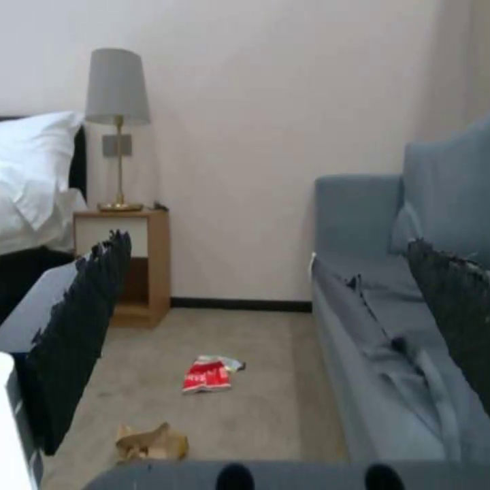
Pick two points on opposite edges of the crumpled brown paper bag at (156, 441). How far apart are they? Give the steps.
Physical span: about 18.1 cm
Edges: (115, 443), (187, 440)
Span in pixels = sqrt((187 - 115)^2 + (443 - 440)^2) = 72 px
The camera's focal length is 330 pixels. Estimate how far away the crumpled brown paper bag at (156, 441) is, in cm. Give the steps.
Depth = focal length * physical span / span in pixels = 330 * 18.1 / 72 = 83.0 cm
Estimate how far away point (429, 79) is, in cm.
174.2
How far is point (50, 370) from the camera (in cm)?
7.2
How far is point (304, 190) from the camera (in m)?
1.874
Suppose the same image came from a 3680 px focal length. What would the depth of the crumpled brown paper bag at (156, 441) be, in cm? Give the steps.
Depth = focal length * physical span / span in pixels = 3680 * 18.1 / 72 = 925.1 cm
